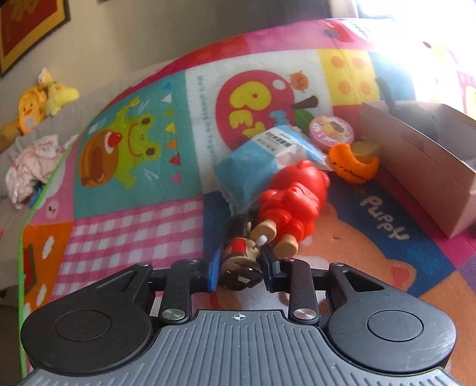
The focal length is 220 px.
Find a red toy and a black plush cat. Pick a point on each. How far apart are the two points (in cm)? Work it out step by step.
Red toy: pixel (291, 205), depth ≈ 15.4 cm
Black plush cat: pixel (412, 114), depth ≈ 20.7 cm
Gap in the image plane ≈ 21.9 cm
Depth gap = 20.7 - 15.4 = 5.3 cm
Distance = √(gap in the image plane² + depth gap²) = √(21.9² + 5.3²) = 22.5 cm
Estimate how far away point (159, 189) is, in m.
0.27
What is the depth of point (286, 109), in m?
0.28
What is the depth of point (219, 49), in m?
0.29
